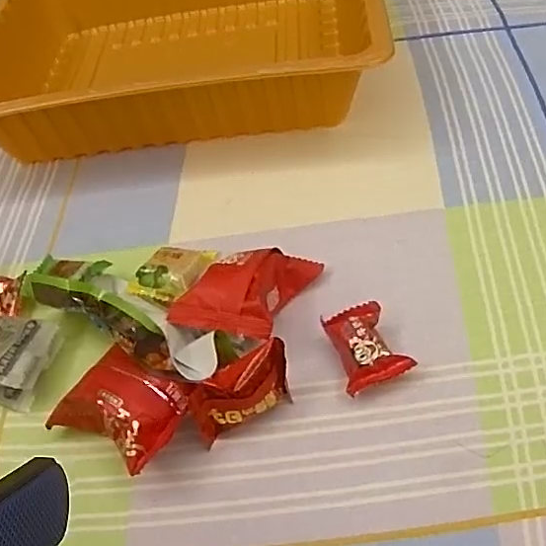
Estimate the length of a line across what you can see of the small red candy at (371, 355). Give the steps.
Physical span ≈ 3.5 cm
Edges: (350, 308), (383, 381)
Span in pixels = √((383 − 350)² + (381 − 308)²) = 80 px
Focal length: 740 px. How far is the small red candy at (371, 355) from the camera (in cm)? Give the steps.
Distance from the camera = focal length × physical span / span in pixels = 740 × 3.5 / 80 = 32.4 cm
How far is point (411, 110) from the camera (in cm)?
44.0
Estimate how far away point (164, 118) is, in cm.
41.6
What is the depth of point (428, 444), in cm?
29.4
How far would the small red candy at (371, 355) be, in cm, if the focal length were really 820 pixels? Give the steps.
Distance from the camera = focal length × physical span / span in pixels = 820 × 3.5 / 80 = 35.9 cm
